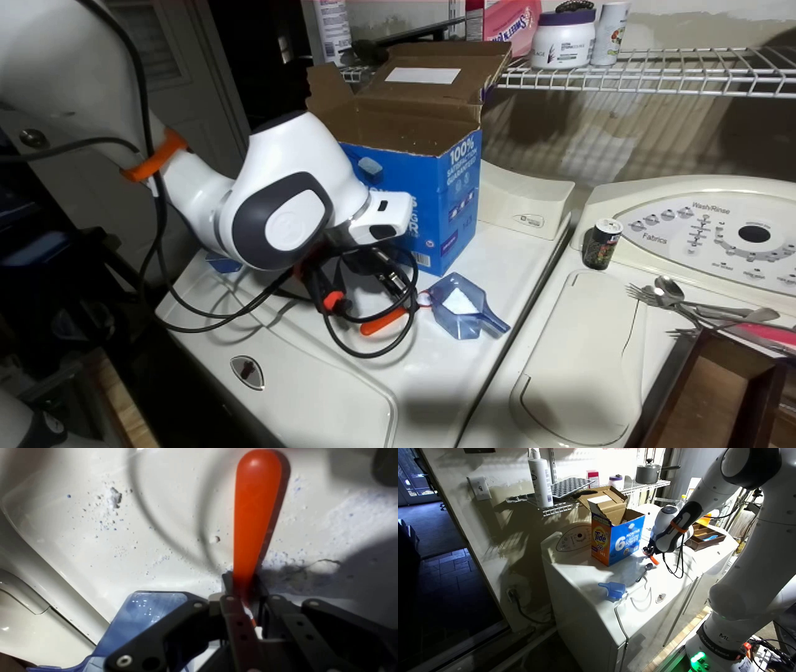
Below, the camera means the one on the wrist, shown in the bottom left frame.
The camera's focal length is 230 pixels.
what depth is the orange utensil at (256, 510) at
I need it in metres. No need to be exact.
Somewhere near 0.12 m.
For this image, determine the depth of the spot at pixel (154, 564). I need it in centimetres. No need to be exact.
Its depth is about 18 cm.
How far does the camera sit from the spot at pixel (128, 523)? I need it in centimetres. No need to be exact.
Somewhere near 16 cm.
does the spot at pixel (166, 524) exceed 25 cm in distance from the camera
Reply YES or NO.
NO
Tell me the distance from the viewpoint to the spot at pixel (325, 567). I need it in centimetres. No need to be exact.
About 16 cm from the camera.
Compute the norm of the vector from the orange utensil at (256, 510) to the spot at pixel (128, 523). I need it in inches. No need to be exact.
Approximately 4 in.
